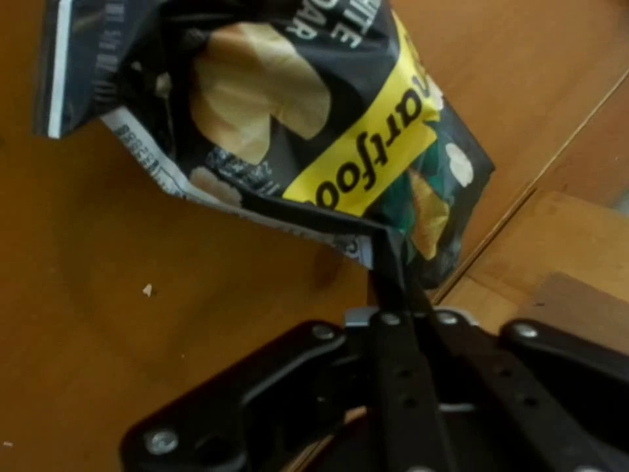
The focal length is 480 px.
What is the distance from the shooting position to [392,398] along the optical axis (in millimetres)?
90

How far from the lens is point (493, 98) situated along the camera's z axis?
0.253 metres

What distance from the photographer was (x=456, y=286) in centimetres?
28.8

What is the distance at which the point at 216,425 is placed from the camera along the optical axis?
8.9cm

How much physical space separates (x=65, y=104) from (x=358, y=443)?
3.58 inches

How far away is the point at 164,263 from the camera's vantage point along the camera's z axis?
18.9 centimetres

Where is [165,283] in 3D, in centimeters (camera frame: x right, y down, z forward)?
(-6.0, 1.9, 19.2)

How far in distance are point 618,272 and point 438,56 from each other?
13.8 cm

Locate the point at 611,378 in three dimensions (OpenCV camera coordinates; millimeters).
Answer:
(63, 30, 103)

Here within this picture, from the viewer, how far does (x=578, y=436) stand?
7.7 cm

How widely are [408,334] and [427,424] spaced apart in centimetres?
3.8

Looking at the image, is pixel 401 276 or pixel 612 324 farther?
pixel 612 324

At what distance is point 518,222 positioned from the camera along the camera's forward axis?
0.289 m

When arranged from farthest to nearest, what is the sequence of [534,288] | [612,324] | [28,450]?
1. [534,288]
2. [612,324]
3. [28,450]

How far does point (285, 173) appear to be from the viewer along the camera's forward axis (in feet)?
0.402

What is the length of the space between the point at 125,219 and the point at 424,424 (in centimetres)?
13.4

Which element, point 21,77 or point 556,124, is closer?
point 21,77

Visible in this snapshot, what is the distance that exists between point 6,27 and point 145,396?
0.147 metres

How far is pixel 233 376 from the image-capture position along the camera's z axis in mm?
103

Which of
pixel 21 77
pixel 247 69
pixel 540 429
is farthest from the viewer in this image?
pixel 21 77

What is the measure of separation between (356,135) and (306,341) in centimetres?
5.4

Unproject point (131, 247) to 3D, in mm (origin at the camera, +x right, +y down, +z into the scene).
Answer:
(-69, 4, 180)

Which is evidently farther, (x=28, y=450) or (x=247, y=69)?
(x=28, y=450)
